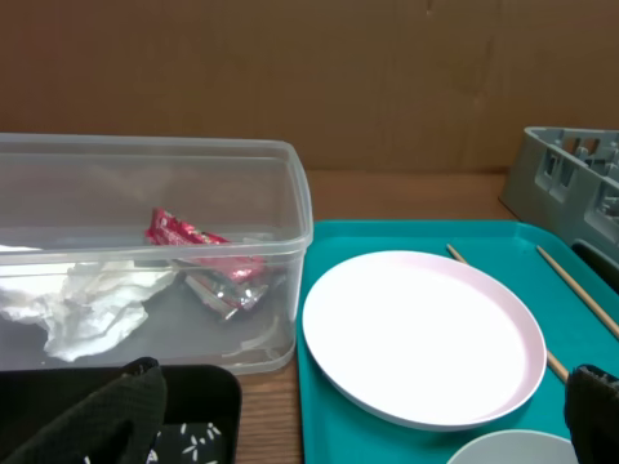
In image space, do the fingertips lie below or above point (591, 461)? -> The fingertips appear above point (591, 461) in the photo.
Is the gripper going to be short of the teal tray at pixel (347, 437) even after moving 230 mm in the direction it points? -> No.
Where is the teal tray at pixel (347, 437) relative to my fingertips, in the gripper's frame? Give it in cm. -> The gripper should go 1.2 cm to the left, 15.4 cm down and 10.5 cm forward.
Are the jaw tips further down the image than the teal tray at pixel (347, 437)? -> No.
